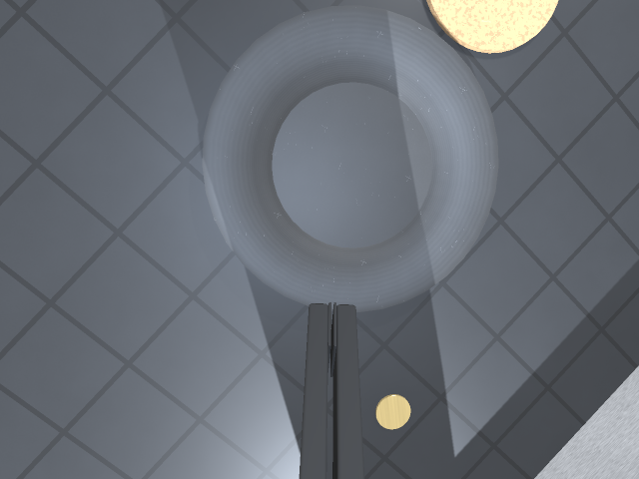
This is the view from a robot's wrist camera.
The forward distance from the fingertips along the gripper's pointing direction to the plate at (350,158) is 123 millimeters.
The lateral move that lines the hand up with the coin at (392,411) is 44 millimeters to the right.
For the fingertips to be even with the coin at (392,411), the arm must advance 24 millimeters.
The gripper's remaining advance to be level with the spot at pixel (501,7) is 192 millimeters.
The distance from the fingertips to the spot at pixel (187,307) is 130 millimeters.
